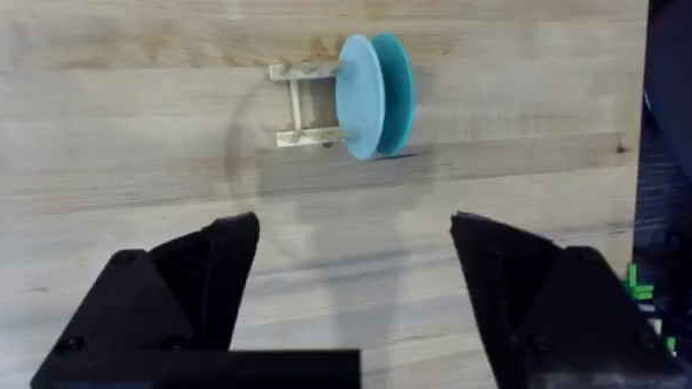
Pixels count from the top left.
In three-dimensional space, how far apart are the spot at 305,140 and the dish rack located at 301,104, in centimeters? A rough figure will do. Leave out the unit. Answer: 4
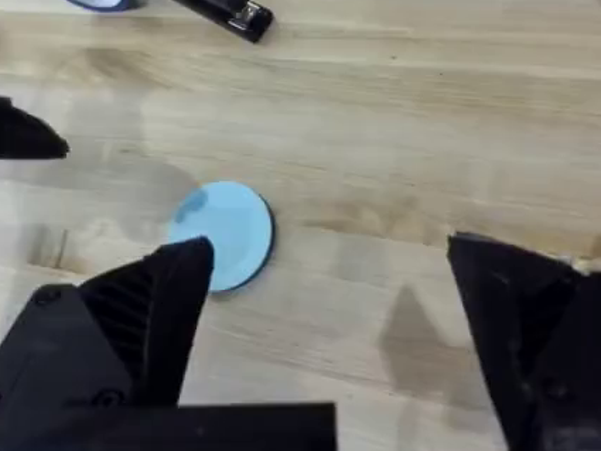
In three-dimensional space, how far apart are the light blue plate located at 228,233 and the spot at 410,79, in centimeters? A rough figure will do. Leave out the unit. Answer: 25
